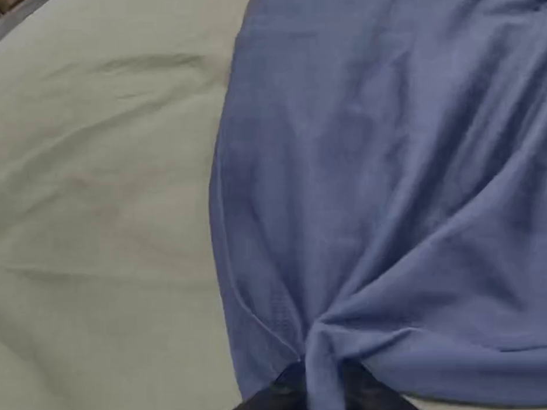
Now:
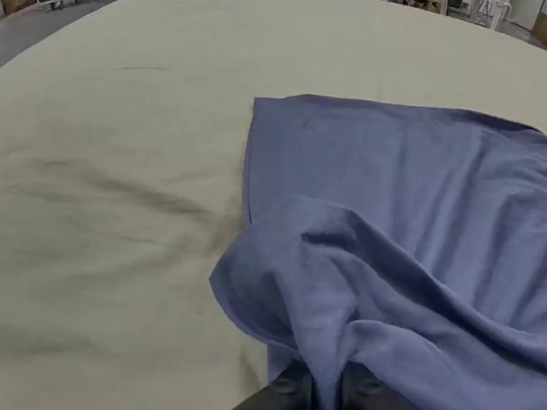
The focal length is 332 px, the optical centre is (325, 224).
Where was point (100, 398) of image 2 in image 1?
[89, 231]
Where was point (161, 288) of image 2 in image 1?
[161, 121]
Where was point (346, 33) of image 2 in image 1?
out of view
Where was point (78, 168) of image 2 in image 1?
[84, 65]
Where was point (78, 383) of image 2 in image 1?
[69, 223]
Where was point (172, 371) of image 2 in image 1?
[166, 186]
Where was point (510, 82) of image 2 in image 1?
out of view
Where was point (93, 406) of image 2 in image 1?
[81, 241]
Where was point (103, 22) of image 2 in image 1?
out of view
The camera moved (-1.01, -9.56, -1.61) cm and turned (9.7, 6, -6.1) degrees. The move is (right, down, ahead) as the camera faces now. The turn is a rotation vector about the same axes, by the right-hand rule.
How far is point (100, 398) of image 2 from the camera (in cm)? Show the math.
In image 1: (89, 231)
Lens distortion: too large to triangulate
Depth: about 15.9 cm
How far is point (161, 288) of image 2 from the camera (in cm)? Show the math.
In image 1: (161, 121)
Lens distortion: too large to triangulate
Depth: about 21.8 cm
